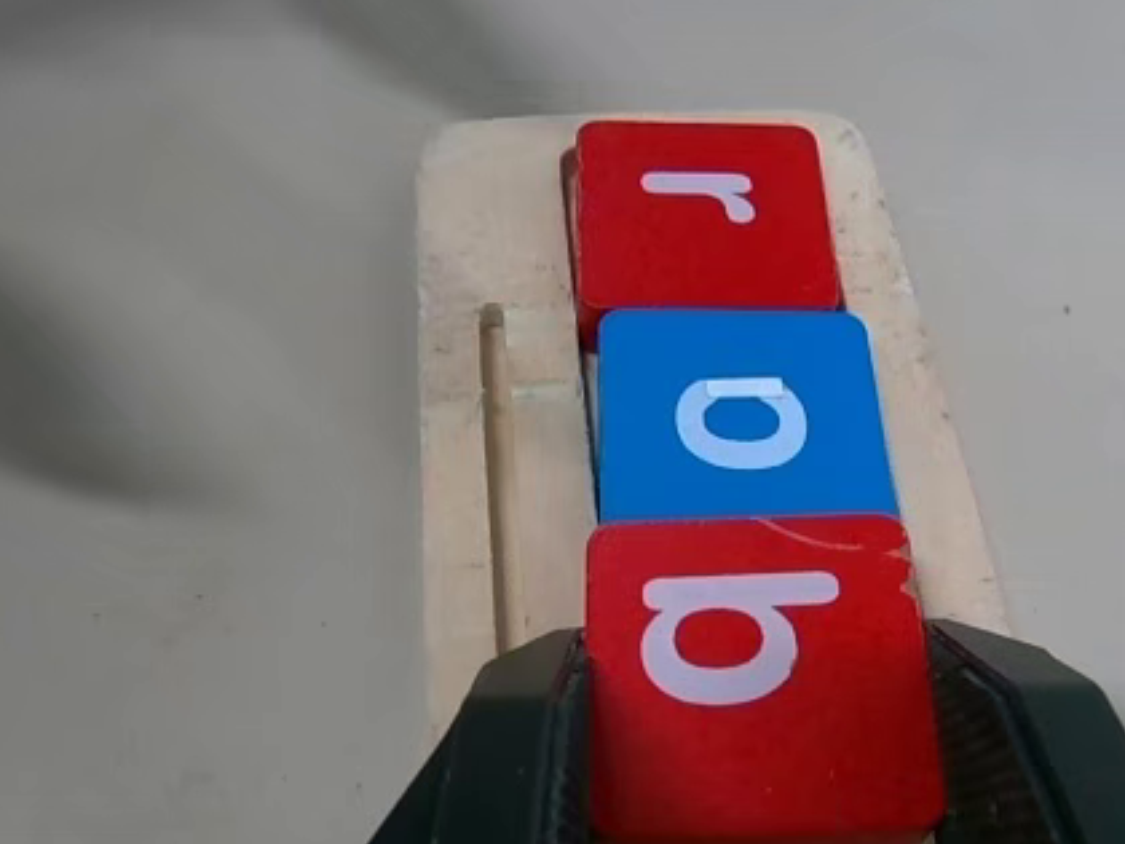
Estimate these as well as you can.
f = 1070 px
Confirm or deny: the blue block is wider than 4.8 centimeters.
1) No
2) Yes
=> 1)
